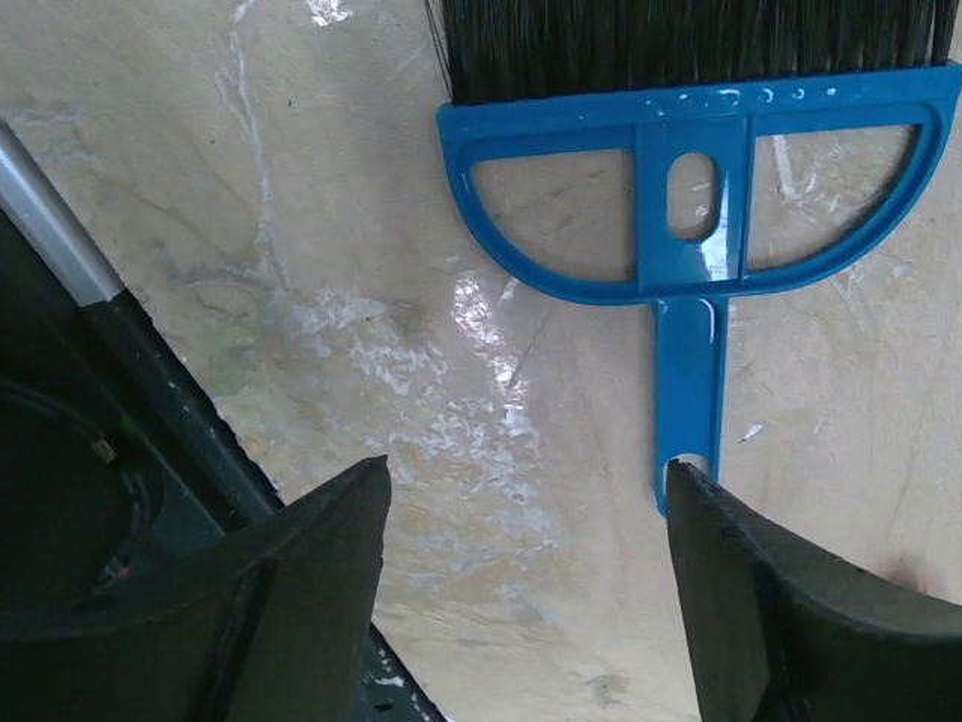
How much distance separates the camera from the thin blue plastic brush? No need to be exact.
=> ~13 cm
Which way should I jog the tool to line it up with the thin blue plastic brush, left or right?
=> right
